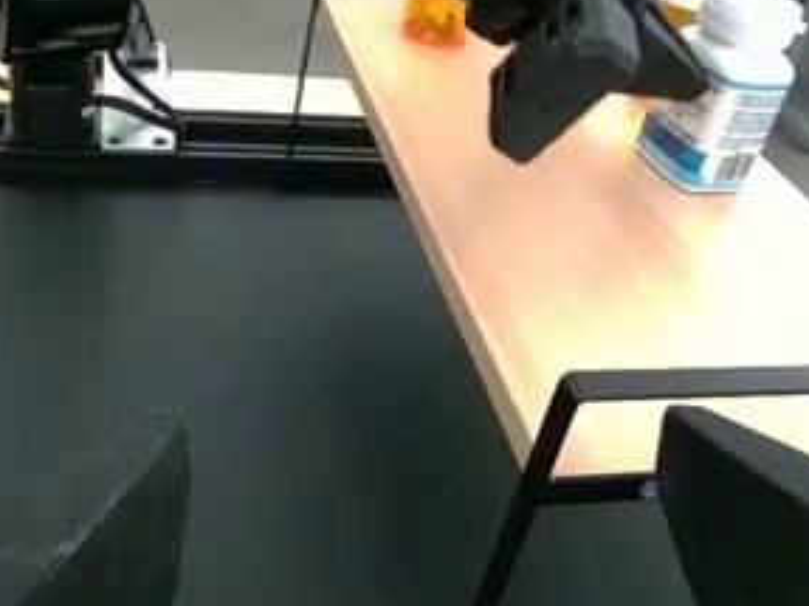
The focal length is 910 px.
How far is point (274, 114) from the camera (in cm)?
69.6
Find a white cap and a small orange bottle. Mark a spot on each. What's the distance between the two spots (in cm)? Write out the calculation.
White cap: pixel (754, 15), depth ≈ 38.0 cm
Small orange bottle: pixel (432, 26), depth ≈ 51.2 cm
Gap across the image ≈ 12.5 cm
Depth gap = 51.2 - 38.0 = 13.2 cm
Total distance = √(gap across the image² + depth gap²) = √(12.5² + 13.2²) = 18.2 cm
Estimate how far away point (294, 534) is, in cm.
41.3
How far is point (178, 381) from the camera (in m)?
0.48
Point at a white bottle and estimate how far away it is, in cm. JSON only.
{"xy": [703, 136], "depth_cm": 39.9}
